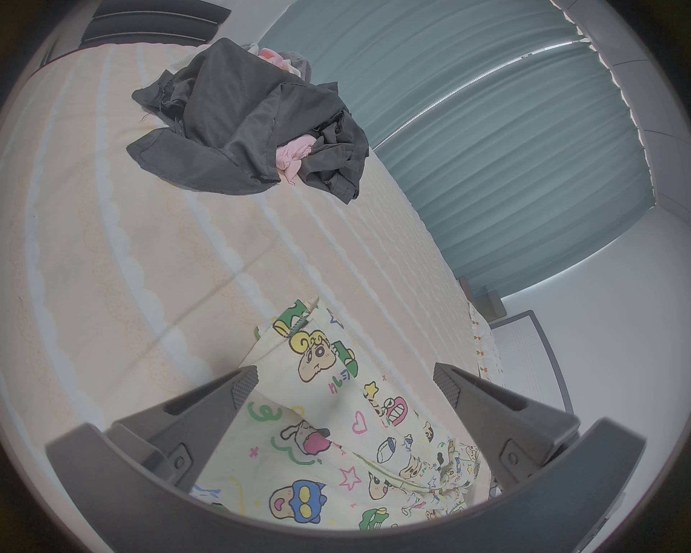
<question>how far is the surface at (459, 163) from the surface at (414, 364) in real life</question>
<answer>137.9 centimetres</answer>
<question>Is the surface at (256, 295) less than 8 centimetres away from where the picture was taken?</question>
<answer>No</answer>
<question>What distance separates the surface at (232, 331) from the camera?</question>
<answer>13.0 centimetres</answer>
